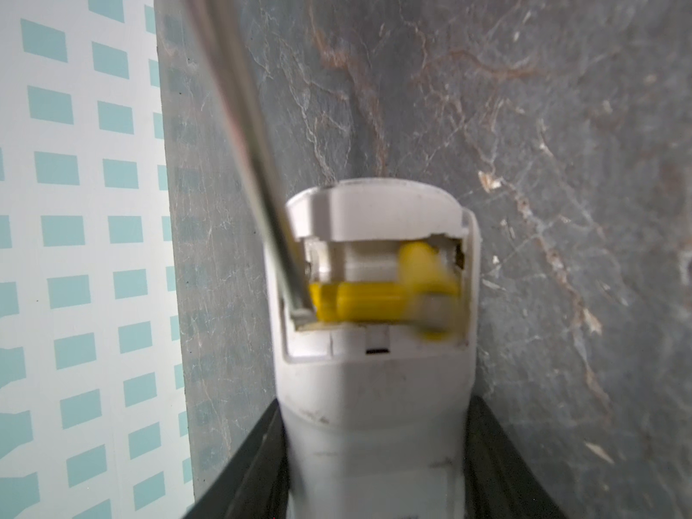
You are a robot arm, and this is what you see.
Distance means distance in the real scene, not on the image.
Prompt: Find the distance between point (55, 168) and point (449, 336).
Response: 43.1 cm

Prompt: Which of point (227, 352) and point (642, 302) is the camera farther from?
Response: point (227, 352)

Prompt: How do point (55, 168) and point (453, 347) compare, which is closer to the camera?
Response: point (453, 347)

